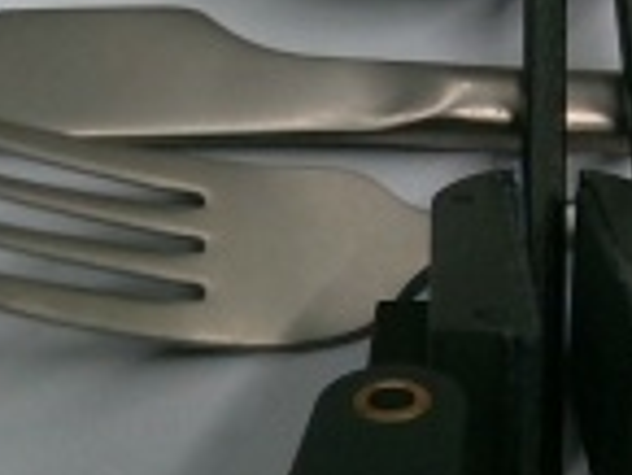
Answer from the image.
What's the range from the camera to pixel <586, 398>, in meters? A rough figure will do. The camera is 0.09 m from pixel <586, 398>.
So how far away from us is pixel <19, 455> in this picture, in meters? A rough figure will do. 0.11 m, roughly.
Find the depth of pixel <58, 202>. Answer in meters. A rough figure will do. About 0.11 m from the camera.
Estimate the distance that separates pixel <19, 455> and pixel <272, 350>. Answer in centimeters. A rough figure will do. It comes to 3 cm.
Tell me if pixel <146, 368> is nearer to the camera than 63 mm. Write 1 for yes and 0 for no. 0
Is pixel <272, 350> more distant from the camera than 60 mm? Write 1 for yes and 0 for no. 1
